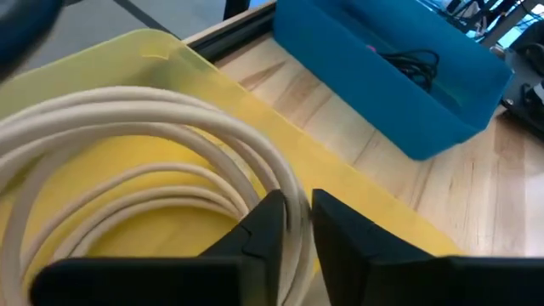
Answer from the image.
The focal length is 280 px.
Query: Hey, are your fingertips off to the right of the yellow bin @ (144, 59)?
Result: yes
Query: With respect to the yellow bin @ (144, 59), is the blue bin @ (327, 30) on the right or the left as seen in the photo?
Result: right
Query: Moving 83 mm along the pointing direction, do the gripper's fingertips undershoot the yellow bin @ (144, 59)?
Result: yes
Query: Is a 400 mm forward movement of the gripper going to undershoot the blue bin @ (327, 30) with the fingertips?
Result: no
